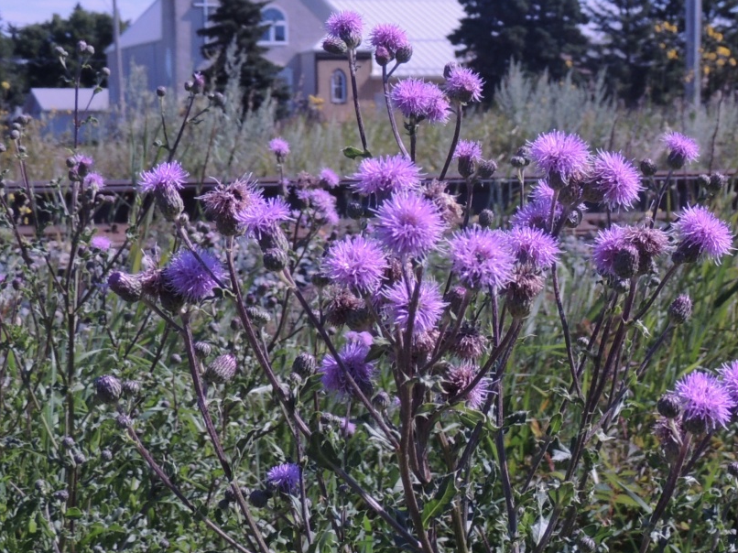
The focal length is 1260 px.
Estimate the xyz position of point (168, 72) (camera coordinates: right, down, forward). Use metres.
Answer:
(-10.77, -11.08, 69.61)

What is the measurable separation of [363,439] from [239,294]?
81cm

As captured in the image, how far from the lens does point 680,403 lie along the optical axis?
5.92 feet

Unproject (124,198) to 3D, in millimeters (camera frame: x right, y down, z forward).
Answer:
(-1013, -329, 5395)

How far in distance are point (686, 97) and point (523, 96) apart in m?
2.94

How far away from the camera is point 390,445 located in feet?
5.98

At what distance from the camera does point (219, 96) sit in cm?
516

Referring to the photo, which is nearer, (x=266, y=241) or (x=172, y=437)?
(x=266, y=241)

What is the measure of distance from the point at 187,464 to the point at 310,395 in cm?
58

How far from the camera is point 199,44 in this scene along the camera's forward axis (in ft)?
211

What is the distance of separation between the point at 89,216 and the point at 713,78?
18732 millimetres

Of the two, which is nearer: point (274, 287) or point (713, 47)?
point (274, 287)

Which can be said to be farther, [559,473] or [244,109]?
[244,109]

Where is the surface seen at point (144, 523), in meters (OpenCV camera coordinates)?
(-0.46, 0.51, 2.68)

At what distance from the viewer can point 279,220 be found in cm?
214

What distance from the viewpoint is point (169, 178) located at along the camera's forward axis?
2051 mm

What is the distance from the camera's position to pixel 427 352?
1.75 m

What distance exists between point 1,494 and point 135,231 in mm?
1098

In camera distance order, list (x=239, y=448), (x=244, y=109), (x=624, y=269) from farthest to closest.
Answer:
(x=244, y=109)
(x=239, y=448)
(x=624, y=269)

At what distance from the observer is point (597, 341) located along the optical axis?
1976 millimetres

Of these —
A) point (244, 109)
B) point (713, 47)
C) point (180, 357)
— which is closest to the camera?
point (180, 357)

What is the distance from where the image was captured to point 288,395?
185 cm

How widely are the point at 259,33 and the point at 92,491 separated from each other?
42.7 metres
